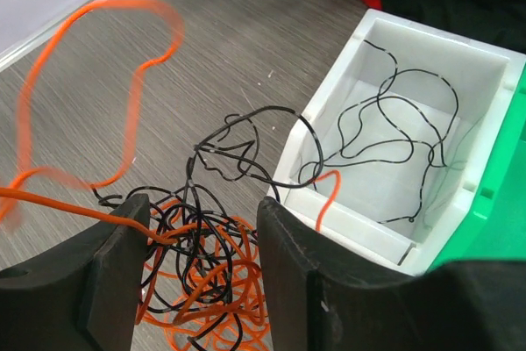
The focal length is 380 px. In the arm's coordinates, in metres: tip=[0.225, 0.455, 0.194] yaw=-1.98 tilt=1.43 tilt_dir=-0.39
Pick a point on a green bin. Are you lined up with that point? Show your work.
Green bin: at (523, 223)
Spot straight below the gripper: (234, 297)
Gap right in the picture ≈ 0.229 m
Gap up in the picture ≈ 0.047 m
Picture right, in the arm's axes = (cos(yaw), sin(yaw)) = (cos(-1.98), sin(-1.98)) = (-0.398, -0.917)
Picture up, in the arm's axes = (-sin(yaw), cos(yaw)) = (0.917, -0.398)
Move = gap right × picture right + gap up × picture up = 0.229 × (-0.398, -0.917) + 0.047 × (0.917, -0.398) = (-0.048, -0.229) m
New position = tip + move = (0.225, 0.455) + (-0.048, -0.229) = (0.177, 0.226) m
Distance to move = √((-0.048)² + (-0.229)²) = 0.234 m
Lined up (within 0.02 m)? 0.234 ≥ 0.02, so no
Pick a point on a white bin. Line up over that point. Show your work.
White bin: at (479, 68)
Spot straight below the gripper: (234, 297)
Gap right in the picture ≈ 0.202 m
Gap up in the picture ≈ 0.148 m
Picture right, in the arm's axes = (cos(yaw), sin(yaw)) = (cos(-1.98), sin(-1.98)) = (-0.398, -0.917)
Picture up, in the arm's axes = (-sin(yaw), cos(yaw)) = (0.917, -0.398)
Move = gap right × picture right + gap up × picture up = 0.202 × (-0.398, -0.917) + 0.148 × (0.917, -0.398) = (0.055, -0.244) m
New position = tip + move = (0.225, 0.455) + (0.055, -0.244) = (0.280, 0.211) m
Distance to move = √(0.055² + (-0.244)²) = 0.250 m
Lined up to begin with (within 0.02 m)? 0.250 ≥ 0.02, so no
